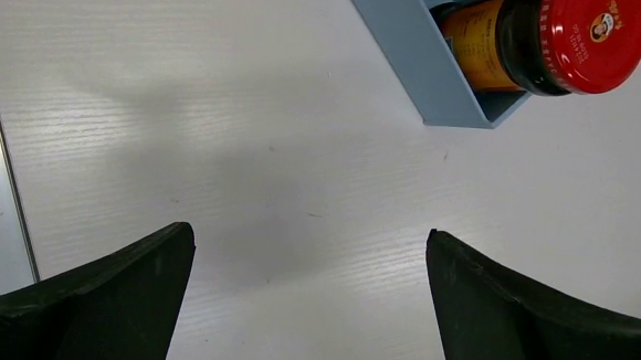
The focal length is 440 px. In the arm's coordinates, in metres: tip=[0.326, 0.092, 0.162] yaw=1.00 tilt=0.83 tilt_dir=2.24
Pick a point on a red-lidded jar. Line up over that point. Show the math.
Red-lidded jar: pixel (566, 32)
Going straight down, the gripper lands at: (241, 190)
Offset right in the picture ≈ 0.123 m
Offset up in the picture ≈ 0.082 m
Picture right, in the arm's axes = (cos(yaw), sin(yaw)) = (cos(1.00), sin(1.00)) = (0.540, 0.841)
Picture up, in the arm's axes = (-sin(yaw), cos(yaw)) = (-0.841, 0.540)
Move = offset right × picture right + offset up × picture up = 0.123 × (0.540, 0.841) + 0.082 × (-0.841, 0.540) = (-0.003, 0.148) m
New position = tip + move = (0.326, 0.092) + (-0.003, 0.148) = (0.323, 0.240) m
Distance to move = √((-0.003)² + 0.148²) = 0.148 m
Already lined up (within 0.02 m)? 0.148 ≥ 0.02, so no
